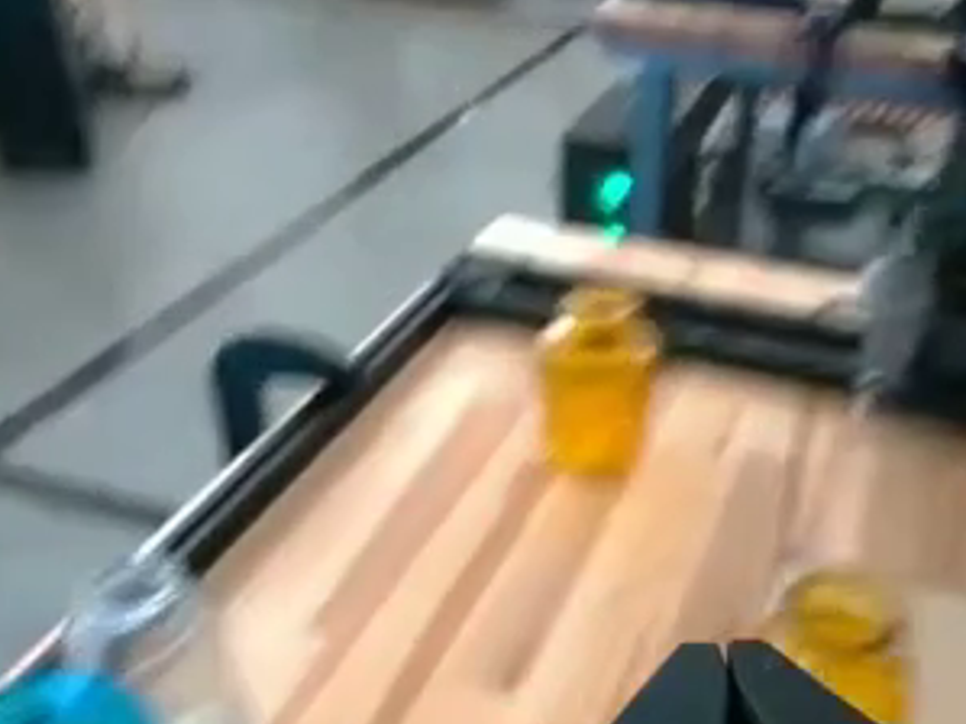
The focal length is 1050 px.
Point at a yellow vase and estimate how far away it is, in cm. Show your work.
Position in the image: (599, 344)
Edges: (599, 289), (599, 473)
Apparent size = 473 - 289 = 184 px
Real size ~ 10.9 cm
Depth = focal length * real size / apparent size = 1050 * 10.9 / 184 = 62.2 cm
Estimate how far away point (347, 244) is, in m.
2.930
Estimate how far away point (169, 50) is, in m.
4.261
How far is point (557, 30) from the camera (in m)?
4.845
